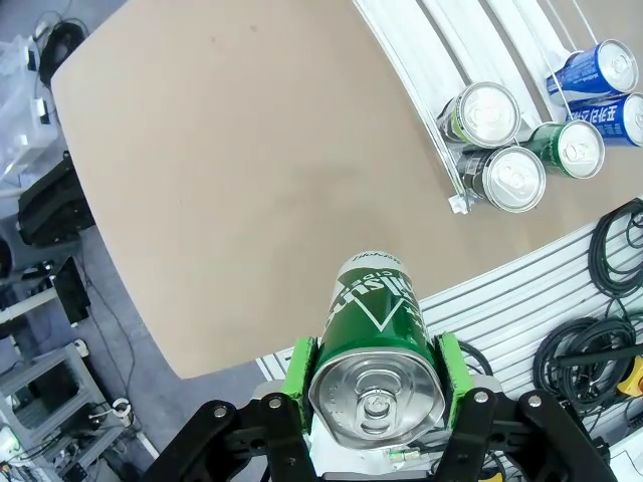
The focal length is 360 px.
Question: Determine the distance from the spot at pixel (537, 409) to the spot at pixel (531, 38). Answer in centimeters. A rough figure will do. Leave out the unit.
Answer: 44

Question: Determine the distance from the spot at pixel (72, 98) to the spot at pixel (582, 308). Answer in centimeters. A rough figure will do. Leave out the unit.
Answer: 98

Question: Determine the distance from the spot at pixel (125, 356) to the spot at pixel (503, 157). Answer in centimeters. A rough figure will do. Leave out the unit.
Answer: 202

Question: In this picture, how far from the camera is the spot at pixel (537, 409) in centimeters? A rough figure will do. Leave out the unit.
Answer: 9

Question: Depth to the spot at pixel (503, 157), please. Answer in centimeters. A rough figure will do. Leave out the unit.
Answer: 26

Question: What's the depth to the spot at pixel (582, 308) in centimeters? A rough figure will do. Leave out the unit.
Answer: 55

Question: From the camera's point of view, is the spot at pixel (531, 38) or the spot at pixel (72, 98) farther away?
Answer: spot at pixel (72, 98)

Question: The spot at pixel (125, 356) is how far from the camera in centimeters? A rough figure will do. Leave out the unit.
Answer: 173

